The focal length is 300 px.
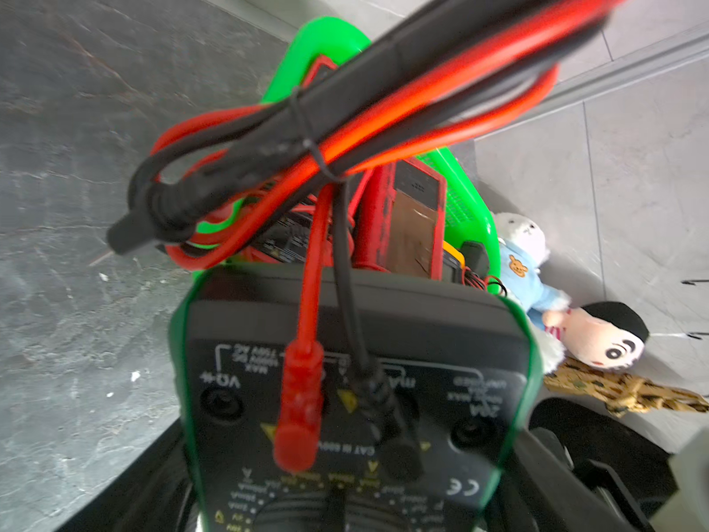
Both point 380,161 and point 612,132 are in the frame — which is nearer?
point 380,161

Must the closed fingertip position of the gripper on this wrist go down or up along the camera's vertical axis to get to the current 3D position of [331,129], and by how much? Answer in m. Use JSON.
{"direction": "up", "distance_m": 0.069}

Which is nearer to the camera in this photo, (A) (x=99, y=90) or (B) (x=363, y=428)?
(B) (x=363, y=428)

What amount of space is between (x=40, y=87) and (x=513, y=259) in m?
0.59

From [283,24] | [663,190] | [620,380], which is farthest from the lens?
[620,380]

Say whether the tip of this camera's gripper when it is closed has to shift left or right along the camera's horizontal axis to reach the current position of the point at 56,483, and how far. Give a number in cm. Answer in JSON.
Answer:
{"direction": "left", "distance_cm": 18.0}

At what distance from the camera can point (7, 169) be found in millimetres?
166

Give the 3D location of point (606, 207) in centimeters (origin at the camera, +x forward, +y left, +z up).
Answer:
(54.2, -44.2, 9.7)

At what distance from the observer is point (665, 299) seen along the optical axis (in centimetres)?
52.2

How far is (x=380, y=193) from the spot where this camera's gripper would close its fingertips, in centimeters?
18.5

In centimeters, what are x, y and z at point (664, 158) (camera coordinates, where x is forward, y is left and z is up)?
(48.8, -48.8, 15.9)

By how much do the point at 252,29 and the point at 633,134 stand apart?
600 millimetres

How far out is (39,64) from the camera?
0.580 ft

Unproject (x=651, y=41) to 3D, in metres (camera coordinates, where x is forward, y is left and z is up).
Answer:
(0.449, -0.438, 0.311)

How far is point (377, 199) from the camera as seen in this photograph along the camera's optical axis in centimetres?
24.4

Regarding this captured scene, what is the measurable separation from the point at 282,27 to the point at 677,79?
588 millimetres

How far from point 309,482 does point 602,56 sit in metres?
0.67

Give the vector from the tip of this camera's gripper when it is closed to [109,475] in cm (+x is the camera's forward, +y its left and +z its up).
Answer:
(10.0, 16.1, -8.5)

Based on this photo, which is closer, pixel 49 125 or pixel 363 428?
pixel 363 428

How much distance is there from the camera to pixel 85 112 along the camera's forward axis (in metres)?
0.19

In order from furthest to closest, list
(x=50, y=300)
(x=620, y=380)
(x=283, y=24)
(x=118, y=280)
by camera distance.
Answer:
1. (x=620, y=380)
2. (x=283, y=24)
3. (x=118, y=280)
4. (x=50, y=300)

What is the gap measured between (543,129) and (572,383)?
445 mm

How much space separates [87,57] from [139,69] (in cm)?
3.1

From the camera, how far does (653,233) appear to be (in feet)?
1.68

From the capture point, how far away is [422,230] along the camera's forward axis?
0.877 feet

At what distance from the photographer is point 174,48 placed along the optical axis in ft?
0.76

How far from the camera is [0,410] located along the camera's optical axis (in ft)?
0.54
